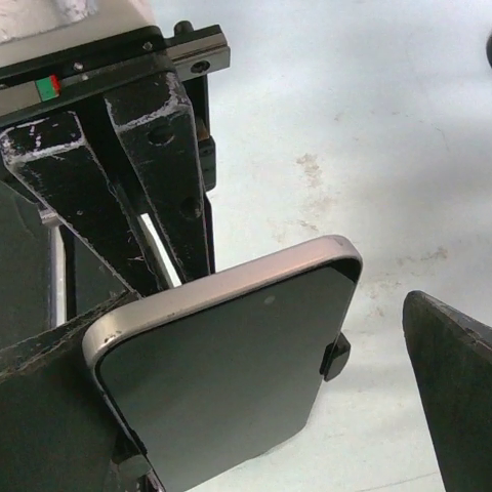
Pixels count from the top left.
The phone lies to the gripper's left.
